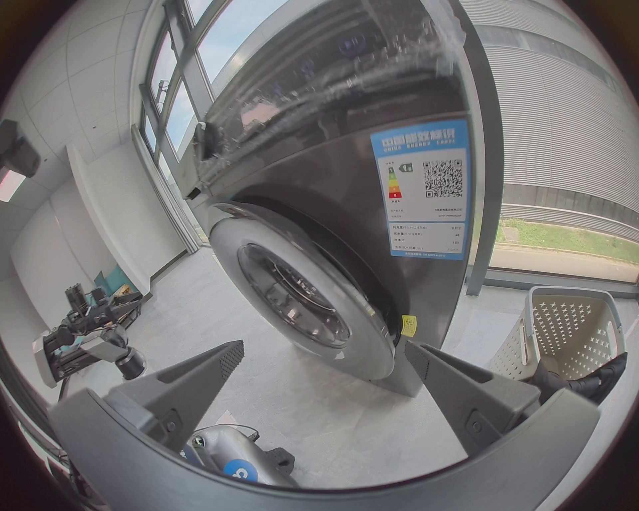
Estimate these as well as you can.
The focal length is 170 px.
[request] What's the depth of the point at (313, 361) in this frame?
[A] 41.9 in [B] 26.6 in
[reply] [B] 26.6 in
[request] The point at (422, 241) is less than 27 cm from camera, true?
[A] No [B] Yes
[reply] [B] Yes
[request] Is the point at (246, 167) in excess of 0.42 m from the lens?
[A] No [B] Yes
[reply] [A] No
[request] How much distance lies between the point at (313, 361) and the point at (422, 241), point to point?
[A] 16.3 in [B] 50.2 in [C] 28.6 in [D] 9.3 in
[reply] [C] 28.6 in
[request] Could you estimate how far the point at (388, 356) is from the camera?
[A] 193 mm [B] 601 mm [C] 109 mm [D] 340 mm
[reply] [A] 193 mm
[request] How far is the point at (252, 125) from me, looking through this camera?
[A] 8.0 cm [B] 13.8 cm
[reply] [B] 13.8 cm
